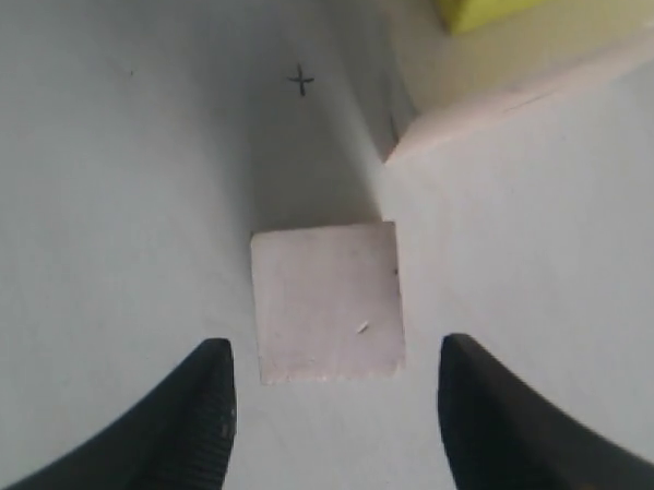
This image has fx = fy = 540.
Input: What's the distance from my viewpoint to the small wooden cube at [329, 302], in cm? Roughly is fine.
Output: 14 centimeters
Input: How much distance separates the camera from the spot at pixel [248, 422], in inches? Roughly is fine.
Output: 7 inches
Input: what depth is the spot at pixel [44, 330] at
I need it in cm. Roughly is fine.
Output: 19 centimeters
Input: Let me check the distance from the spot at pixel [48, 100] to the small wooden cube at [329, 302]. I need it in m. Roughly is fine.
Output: 0.12 meters
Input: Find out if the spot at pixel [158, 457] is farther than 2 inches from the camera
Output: yes
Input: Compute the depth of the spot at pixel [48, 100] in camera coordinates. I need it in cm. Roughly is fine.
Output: 18 centimeters
